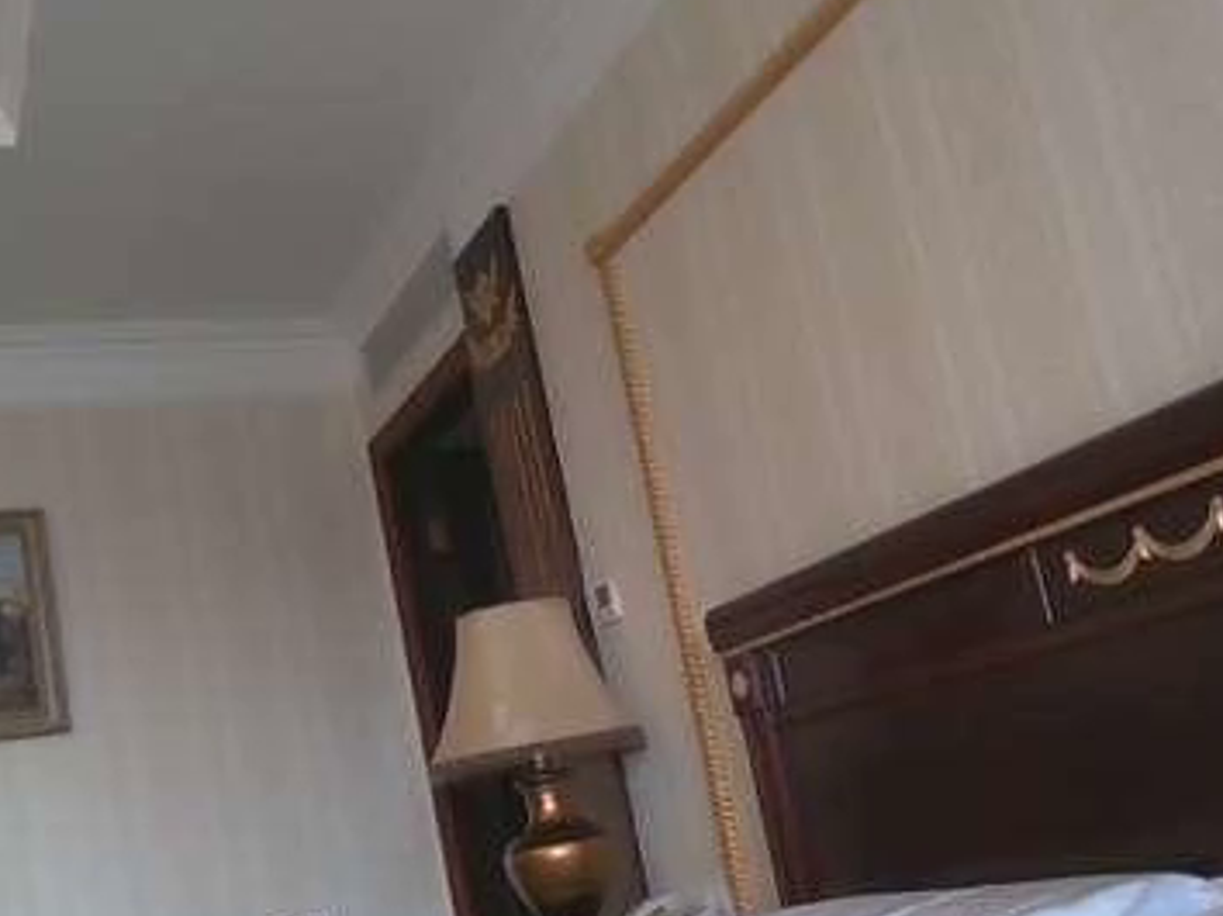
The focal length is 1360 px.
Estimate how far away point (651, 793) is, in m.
2.807
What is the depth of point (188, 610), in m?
3.811
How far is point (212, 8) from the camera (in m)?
2.581
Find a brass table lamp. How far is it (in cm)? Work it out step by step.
Location: (533, 713)
Edge pixels: (463, 620), (610, 886)
Size in the image = sqrt((610 - 463)^2 + (886 - 620)^2) = 304 px
Physical size ≈ 61.0 cm
Depth = focal length * physical size / size in the image = 1360 * 61.0 / 304 = 272.9 cm
